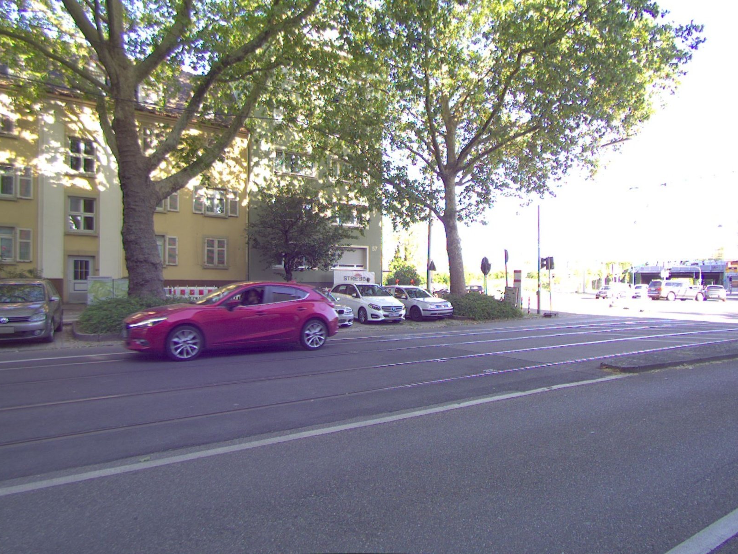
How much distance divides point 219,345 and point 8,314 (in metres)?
5.48

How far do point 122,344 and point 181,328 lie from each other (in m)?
2.89

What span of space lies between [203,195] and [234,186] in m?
1.94

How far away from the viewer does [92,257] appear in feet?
76.6

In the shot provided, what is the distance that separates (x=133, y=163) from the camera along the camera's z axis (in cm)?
1386

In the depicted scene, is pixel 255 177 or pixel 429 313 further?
pixel 255 177

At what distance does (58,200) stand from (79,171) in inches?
67.4

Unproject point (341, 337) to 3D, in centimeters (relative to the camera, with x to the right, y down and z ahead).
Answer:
(-63, 131, 1024)

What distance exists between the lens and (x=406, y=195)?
22.4 meters

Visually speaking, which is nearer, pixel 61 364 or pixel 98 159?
pixel 61 364

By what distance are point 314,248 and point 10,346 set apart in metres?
16.0

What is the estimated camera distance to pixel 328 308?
33.0ft

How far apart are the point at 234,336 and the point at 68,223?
25379 mm

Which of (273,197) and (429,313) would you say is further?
(273,197)

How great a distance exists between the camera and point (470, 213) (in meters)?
26.6

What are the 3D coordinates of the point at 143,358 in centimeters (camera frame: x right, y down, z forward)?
(-408, 142, 814)

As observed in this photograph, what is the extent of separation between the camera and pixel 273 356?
858 cm

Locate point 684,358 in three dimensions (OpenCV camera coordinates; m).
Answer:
(5.89, 1.45, 8.58)

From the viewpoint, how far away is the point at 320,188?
1192 inches

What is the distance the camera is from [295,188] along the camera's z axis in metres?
29.3

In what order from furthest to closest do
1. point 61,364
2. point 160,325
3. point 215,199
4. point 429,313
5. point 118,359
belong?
point 215,199, point 429,313, point 160,325, point 118,359, point 61,364

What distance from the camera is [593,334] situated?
12.7m

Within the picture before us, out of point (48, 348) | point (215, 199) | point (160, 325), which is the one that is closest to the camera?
point (160, 325)
